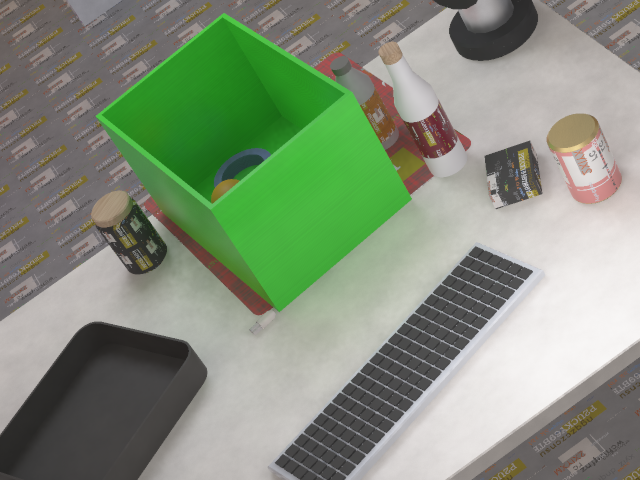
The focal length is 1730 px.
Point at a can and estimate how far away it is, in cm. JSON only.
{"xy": [584, 158], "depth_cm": 232.2}
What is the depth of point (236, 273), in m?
2.588
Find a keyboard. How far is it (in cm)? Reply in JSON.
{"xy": [409, 368], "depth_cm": 229.7}
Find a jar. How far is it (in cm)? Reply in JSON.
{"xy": [129, 232], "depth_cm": 264.5}
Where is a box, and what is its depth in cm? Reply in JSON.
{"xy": [513, 175], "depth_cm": 244.9}
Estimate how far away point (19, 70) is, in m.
4.627
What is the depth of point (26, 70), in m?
4.611
